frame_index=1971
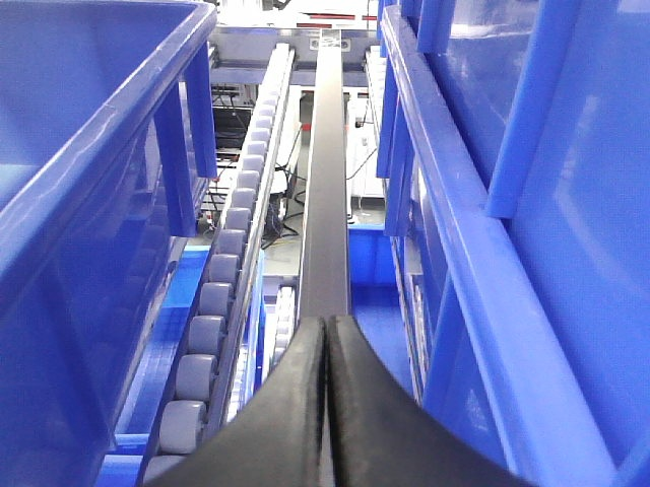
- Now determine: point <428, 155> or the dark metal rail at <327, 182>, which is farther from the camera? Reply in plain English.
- It's the dark metal rail at <327, 182>.
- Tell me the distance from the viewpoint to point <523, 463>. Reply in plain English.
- I'd say 4.2 inches.
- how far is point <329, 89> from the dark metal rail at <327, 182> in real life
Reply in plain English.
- They're about 12.4 inches apart.
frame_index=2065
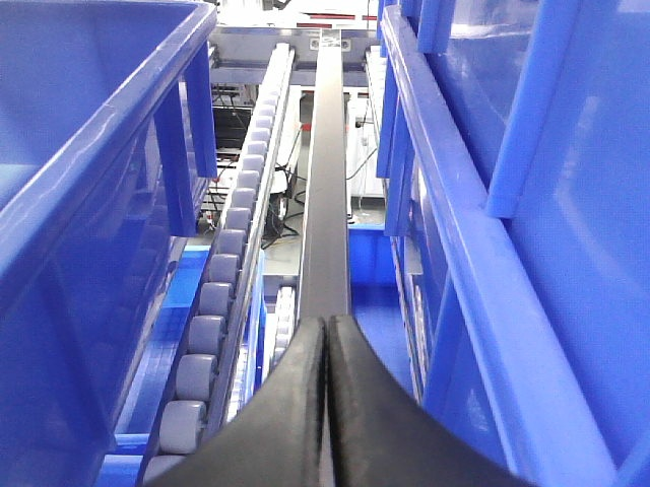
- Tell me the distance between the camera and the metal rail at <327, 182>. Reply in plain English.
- Roughly 21.2 inches from the viewpoint.
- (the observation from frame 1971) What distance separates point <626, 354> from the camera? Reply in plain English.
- That's 4.2 inches.
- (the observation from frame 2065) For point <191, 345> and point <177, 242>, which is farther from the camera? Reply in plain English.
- My answer is point <177, 242>.
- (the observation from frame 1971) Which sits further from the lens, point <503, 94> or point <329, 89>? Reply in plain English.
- Point <329, 89>, it's more distant.
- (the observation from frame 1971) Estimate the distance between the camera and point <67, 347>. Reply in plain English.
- About 8.9 inches from the camera.
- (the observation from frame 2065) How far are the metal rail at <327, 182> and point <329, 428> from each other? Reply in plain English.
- It's about 17.8 inches.
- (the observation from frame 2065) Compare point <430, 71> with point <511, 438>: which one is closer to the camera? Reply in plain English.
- It looks like point <511, 438> is nearer.
